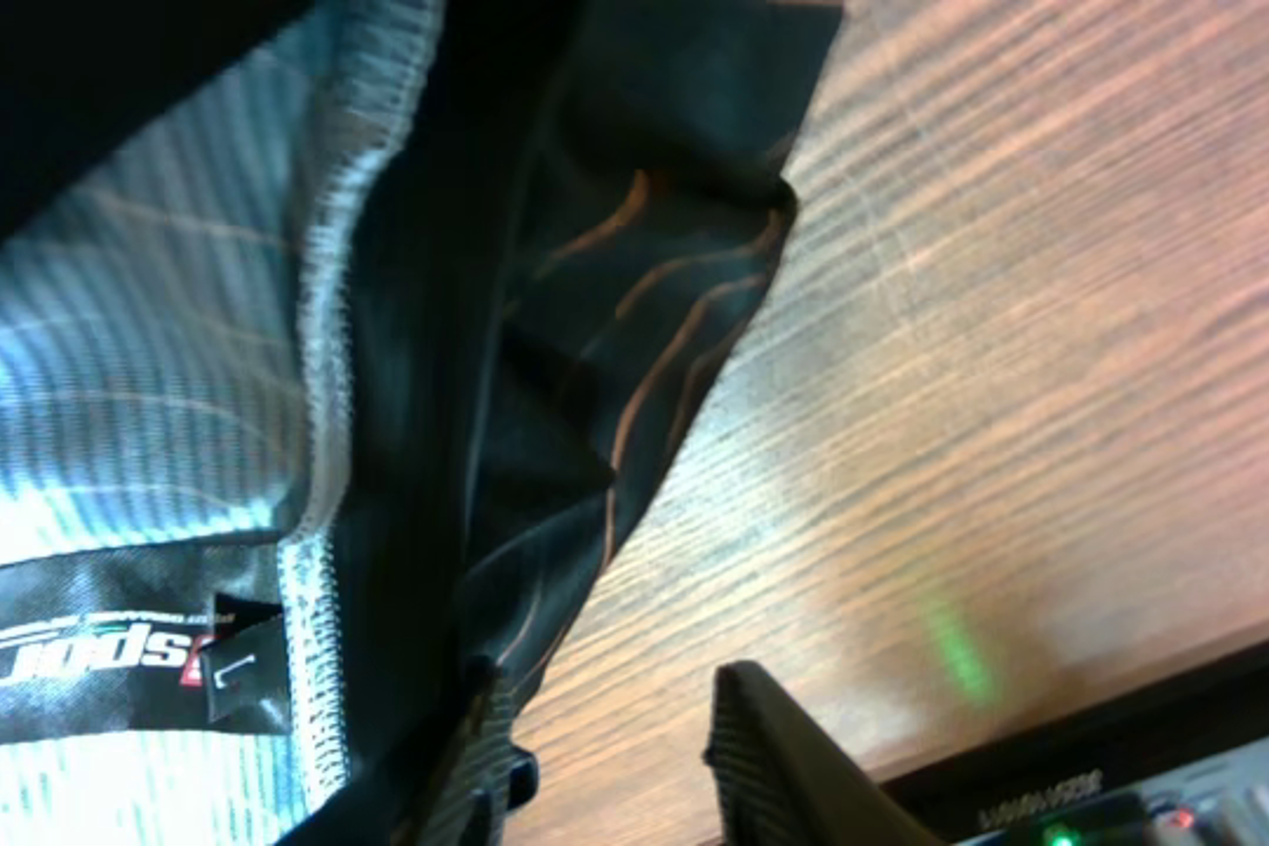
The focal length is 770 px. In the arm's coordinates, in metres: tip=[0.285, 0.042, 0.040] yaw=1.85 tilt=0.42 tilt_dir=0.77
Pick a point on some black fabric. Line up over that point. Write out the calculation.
Black fabric: at (12, 83)
Spot straight below the gripper: (568, 514)
Offset right in the image ≈ -0.050 m
Offset up in the image ≈ 0.063 m
Image right, in the arm's axes = (cos(yaw), sin(yaw)) = (cos(1.85), sin(1.85)) = (-0.276, 0.961)
Image up, in the arm's axes = (-sin(yaw), cos(yaw)) = (-0.961, -0.276)
Move = offset right × image right + offset up × image up = -0.050 × (-0.276, 0.961) + 0.063 × (-0.961, -0.276) = (-0.047, -0.065) m
New position = tip + move = (0.285, 0.042) + (-0.047, -0.065) = (0.238, -0.023) m
Length of the move = √((-0.047)² + (-0.065)²) = 0.080 m
Already lined up (within 0.02 m)? 0.080 ≥ 0.02, so no
